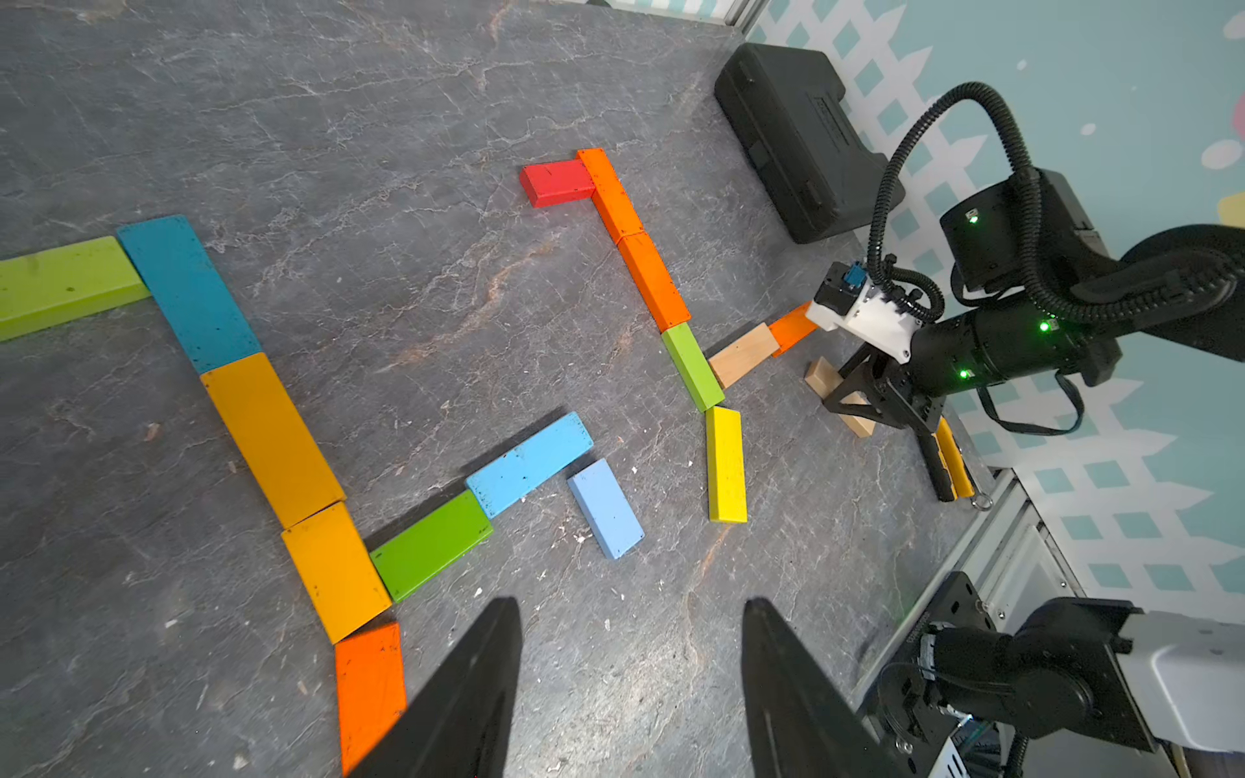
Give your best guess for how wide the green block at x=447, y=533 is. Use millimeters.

about 29 millimeters

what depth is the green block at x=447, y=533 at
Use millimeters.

about 254 millimeters

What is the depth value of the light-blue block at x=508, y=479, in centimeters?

about 28.0 centimeters

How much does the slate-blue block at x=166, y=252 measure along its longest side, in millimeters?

about 89 millimeters

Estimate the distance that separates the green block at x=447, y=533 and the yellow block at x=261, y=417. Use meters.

about 0.115 meters

